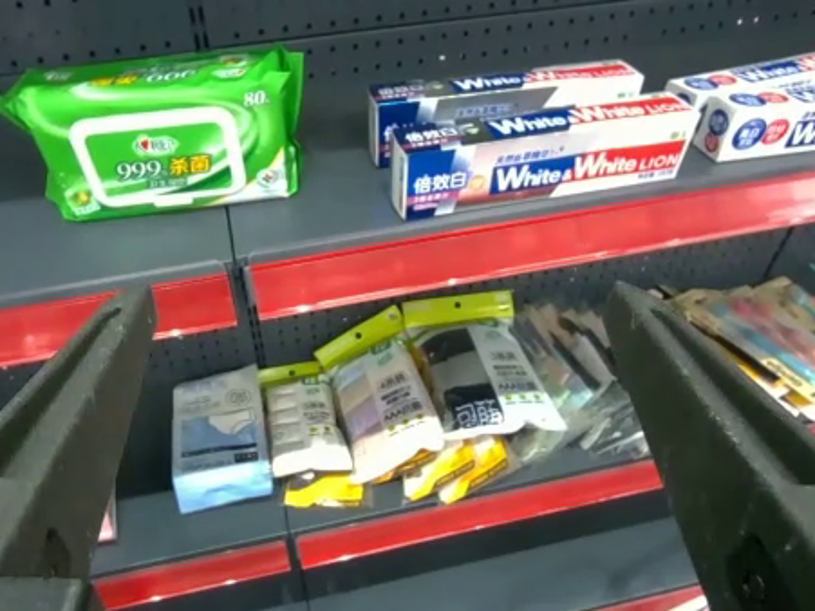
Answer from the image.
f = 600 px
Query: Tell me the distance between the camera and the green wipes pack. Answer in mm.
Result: 418
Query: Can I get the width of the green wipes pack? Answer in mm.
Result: 108
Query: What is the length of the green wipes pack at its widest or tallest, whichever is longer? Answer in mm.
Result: 182
